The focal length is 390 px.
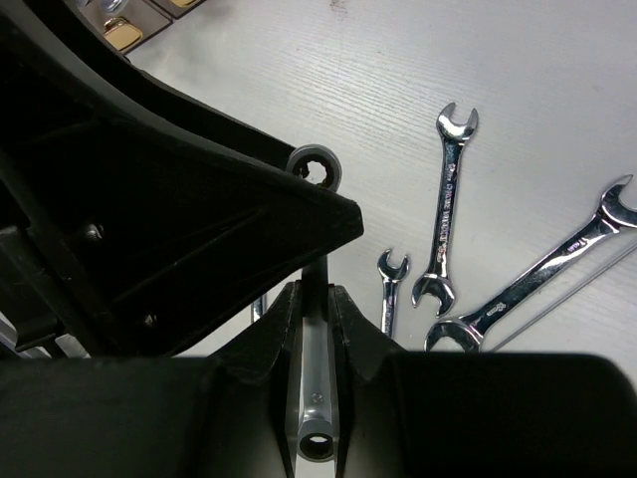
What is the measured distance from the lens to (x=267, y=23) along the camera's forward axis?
33.9 cm

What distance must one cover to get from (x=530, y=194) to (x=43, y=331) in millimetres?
283

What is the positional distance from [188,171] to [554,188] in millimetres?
257

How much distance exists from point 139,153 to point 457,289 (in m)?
0.251

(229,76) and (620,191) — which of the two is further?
(229,76)

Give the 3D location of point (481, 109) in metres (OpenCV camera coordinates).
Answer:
(0.120, -0.092, 0.281)

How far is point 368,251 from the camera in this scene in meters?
0.310

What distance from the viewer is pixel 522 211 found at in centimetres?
27.2

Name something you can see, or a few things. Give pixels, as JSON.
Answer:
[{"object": "silver ring-ended wrench", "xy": [317, 388]}]

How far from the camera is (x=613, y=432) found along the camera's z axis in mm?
29

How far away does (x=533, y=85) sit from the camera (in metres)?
0.269

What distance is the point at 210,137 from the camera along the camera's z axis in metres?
0.149

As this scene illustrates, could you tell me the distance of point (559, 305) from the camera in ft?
0.868

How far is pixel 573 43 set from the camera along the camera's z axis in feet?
0.855

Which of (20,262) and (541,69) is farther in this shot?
(541,69)

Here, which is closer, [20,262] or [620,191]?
[20,262]

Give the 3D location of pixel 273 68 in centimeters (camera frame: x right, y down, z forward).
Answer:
(-3.6, -14.6, 33.8)

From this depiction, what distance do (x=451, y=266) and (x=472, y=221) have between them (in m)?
0.036
